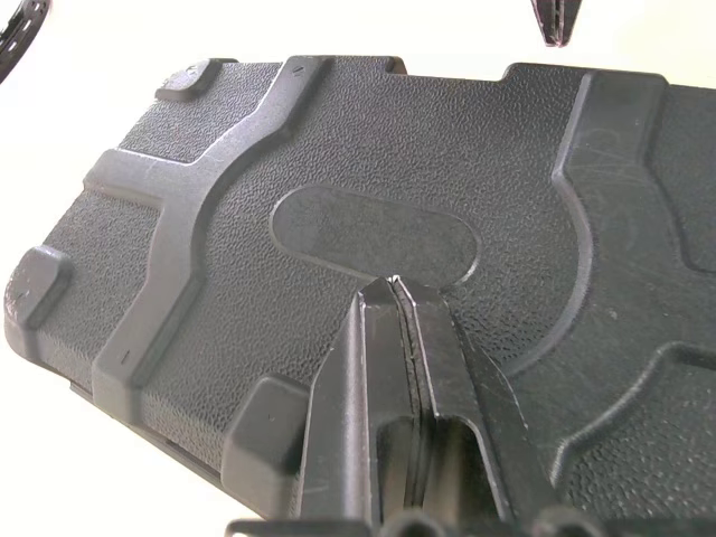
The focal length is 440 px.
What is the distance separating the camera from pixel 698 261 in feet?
0.315

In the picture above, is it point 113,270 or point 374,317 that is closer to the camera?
point 374,317

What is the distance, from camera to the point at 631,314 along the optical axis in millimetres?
93

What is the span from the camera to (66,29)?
0.344 m

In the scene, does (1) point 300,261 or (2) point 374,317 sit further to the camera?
(1) point 300,261

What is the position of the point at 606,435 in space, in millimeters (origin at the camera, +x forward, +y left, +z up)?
(83, -48, -32)

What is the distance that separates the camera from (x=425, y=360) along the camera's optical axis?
6.6cm

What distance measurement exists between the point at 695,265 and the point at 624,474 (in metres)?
0.049

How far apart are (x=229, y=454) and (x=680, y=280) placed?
108 millimetres

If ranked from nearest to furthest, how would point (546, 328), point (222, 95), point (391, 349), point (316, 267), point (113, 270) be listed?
1. point (391, 349)
2. point (546, 328)
3. point (316, 267)
4. point (113, 270)
5. point (222, 95)

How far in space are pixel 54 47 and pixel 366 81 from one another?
1.032ft

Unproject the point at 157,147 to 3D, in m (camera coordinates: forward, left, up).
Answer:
(0.180, 0.082, 0.050)

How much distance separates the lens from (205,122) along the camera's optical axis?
0.179 meters

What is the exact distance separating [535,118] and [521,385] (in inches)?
3.11

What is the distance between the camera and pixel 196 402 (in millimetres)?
113

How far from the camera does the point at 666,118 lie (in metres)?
0.117

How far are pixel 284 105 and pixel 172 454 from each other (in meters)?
0.122

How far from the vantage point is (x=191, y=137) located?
0.177m

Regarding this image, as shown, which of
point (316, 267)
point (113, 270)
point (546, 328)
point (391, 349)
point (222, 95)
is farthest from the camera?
point (222, 95)

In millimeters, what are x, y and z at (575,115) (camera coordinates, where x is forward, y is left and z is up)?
(123, -62, 43)

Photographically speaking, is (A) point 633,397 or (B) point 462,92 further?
(B) point 462,92

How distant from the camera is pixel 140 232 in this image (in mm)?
156

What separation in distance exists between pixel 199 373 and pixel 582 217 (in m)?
0.106
